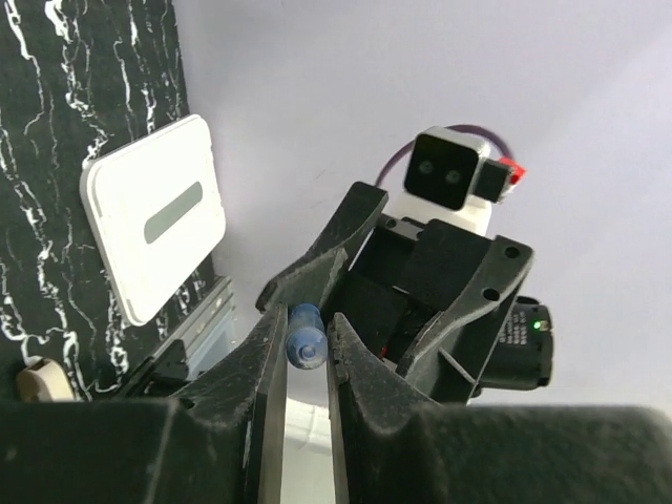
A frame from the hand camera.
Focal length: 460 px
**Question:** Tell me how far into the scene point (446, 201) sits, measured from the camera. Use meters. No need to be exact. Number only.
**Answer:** 0.29

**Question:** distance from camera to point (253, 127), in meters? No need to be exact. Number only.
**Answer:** 0.72

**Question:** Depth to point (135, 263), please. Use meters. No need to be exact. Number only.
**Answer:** 0.55

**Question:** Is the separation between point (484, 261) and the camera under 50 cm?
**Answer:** yes

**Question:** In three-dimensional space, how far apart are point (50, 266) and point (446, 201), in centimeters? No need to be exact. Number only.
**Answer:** 38

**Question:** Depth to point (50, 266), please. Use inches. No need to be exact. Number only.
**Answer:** 17

